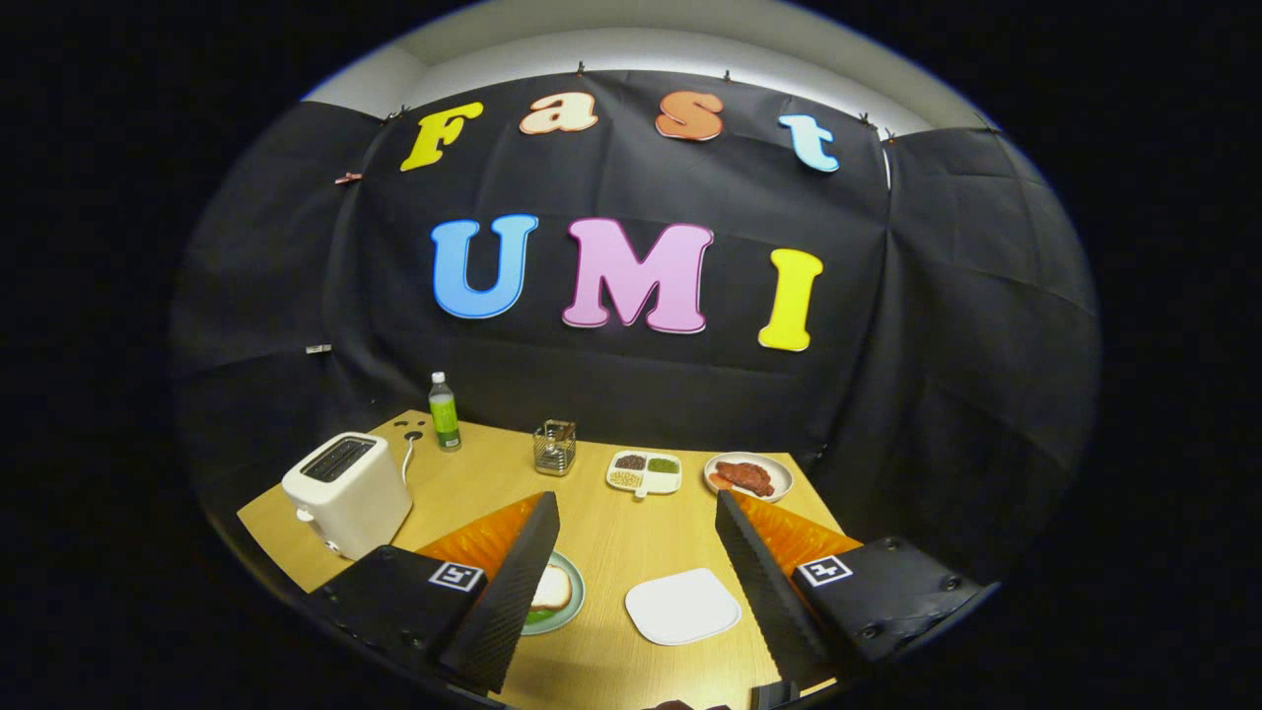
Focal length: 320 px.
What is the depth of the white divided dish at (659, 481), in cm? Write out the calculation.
Physical size ≈ 16.0 cm
Edge pixels: (606, 472), (681, 477)
Size in the image = √((681 − 606)² + (477 − 472)²) = 75 px
Distance = focal length × physical size ÷ size in the image = 320 × 16.0 ÷ 75 = 68.3 cm
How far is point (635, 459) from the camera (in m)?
0.720
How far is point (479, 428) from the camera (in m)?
0.848
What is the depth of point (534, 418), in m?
0.869
